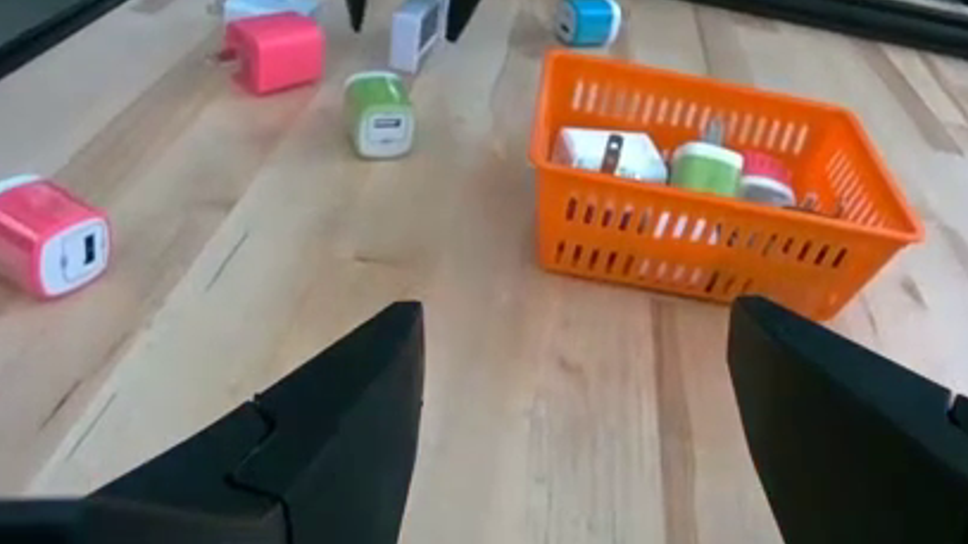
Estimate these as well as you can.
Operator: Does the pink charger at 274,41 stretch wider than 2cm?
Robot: yes
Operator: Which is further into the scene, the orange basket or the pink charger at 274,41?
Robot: the pink charger
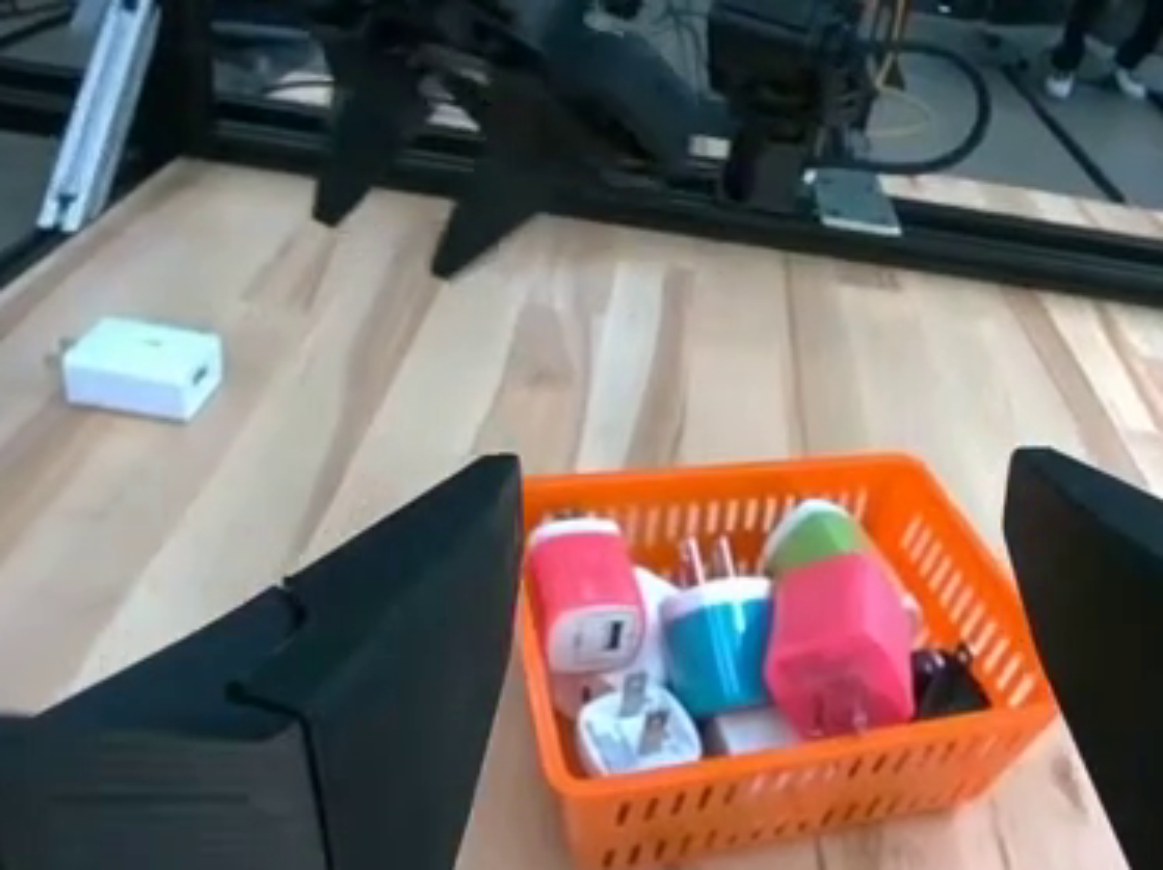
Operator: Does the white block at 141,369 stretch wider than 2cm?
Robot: yes
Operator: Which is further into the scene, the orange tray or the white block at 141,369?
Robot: the white block
